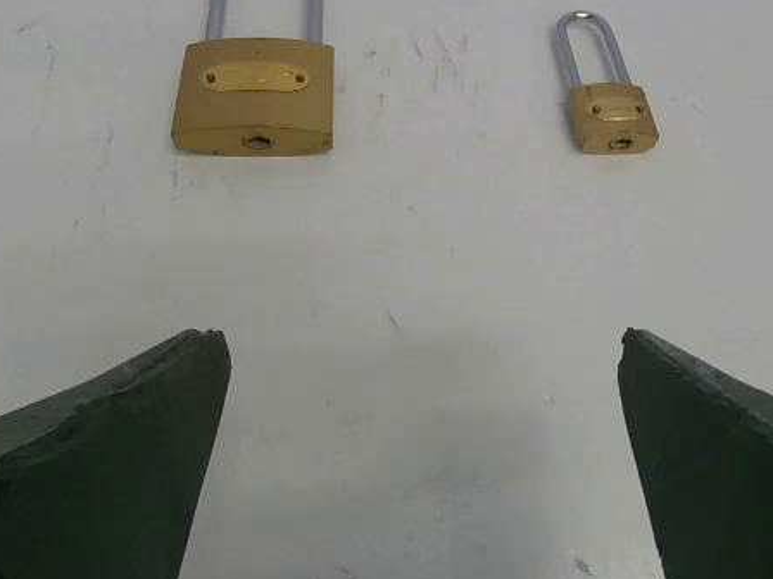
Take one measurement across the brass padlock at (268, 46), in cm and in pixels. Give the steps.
Actual size ≈ 5.3 cm
Edge pixels: (190, 45), (331, 48)
Apparent size = √((331 − 190)² + (48 − 45)²) = 141 px
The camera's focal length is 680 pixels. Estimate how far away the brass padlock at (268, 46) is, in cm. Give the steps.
Depth = focal length × actual size ÷ apparent size = 680 × 5.3 ÷ 141 = 25.6 cm
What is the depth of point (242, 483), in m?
0.19
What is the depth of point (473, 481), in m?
0.20
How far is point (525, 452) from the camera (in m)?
0.20
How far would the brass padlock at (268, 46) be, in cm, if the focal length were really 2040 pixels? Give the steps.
Depth = focal length × actual size ÷ apparent size = 2040 × 5.3 ÷ 141 = 76.7 cm
